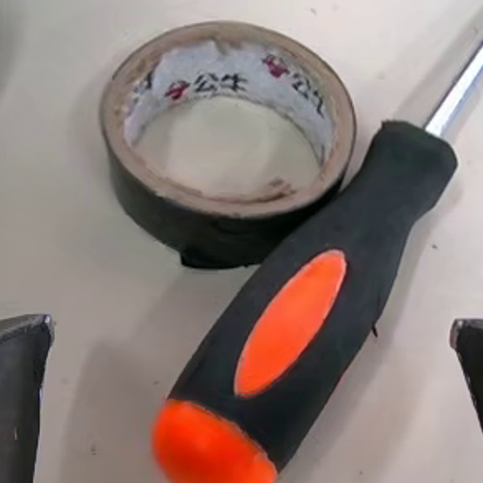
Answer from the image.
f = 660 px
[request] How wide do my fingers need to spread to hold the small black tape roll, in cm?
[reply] 5.5 cm
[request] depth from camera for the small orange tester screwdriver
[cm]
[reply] 10.7 cm
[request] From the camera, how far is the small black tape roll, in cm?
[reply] 14.8 cm
